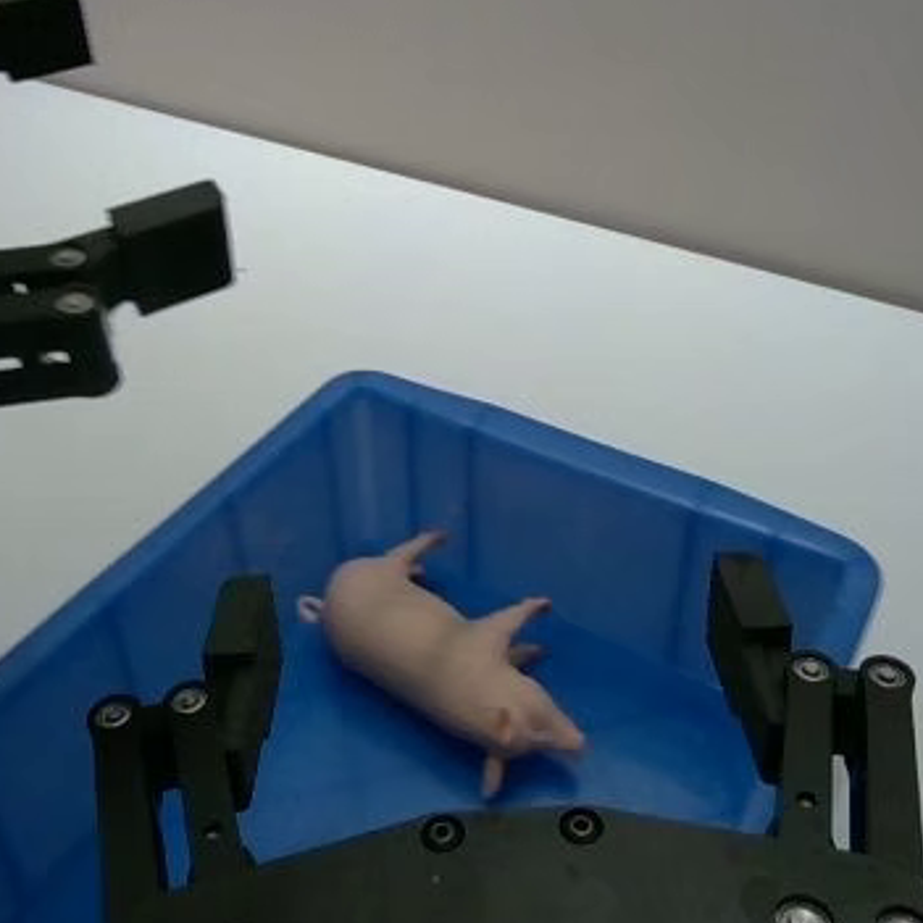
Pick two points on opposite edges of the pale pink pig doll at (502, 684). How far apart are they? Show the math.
True size: about 8.6 cm
Edges: (366, 558), (576, 753)
Size in pixels = sqrt((576 - 366)^2 + (753 - 558)^2) = 287 px
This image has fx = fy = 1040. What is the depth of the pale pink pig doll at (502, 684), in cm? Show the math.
Distance from the camera = focal length * true size / size in pixels = 1040 * 8.6 / 287 = 31.2 cm
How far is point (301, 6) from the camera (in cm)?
62.6
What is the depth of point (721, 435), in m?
0.43
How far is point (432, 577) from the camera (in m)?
0.36
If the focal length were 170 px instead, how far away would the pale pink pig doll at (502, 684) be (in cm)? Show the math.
Distance from the camera = focal length * true size / size in pixels = 170 * 8.6 / 287 = 5.1 cm
